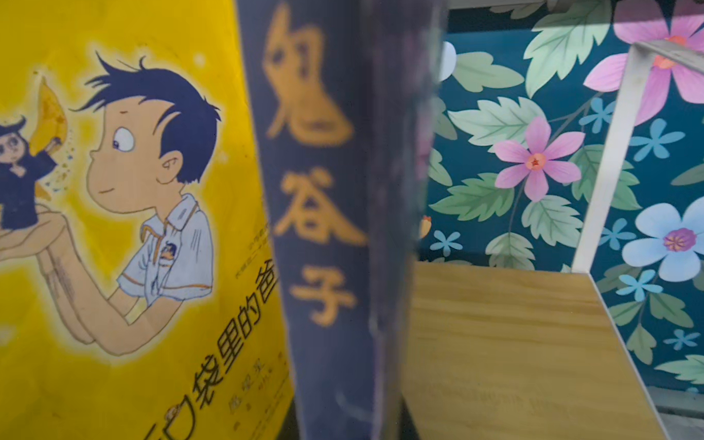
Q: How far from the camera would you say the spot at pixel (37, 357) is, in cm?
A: 10.7 cm
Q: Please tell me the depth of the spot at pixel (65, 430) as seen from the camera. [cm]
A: 11.3 cm
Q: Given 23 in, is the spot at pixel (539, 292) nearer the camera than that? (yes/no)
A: yes
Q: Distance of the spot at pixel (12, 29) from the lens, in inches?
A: 3.7 in
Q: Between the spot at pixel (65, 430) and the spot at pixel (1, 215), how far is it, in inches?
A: 2.6 in
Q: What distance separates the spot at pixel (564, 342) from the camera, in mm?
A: 222 mm
